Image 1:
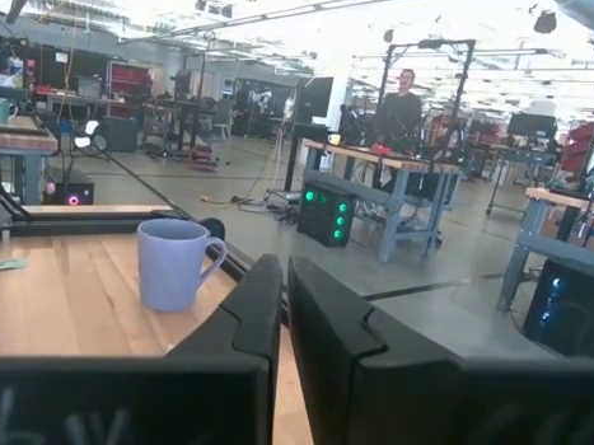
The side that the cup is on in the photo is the left.
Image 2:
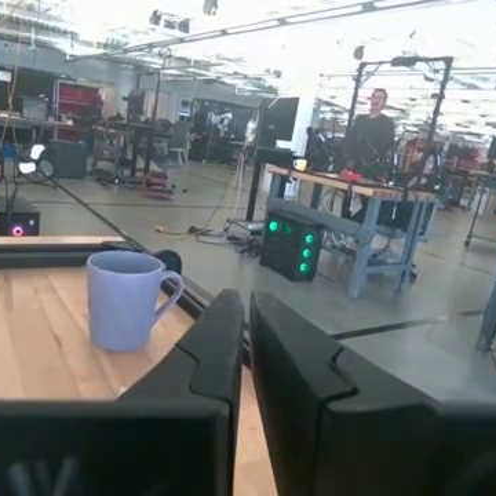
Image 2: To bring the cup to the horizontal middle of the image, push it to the right.
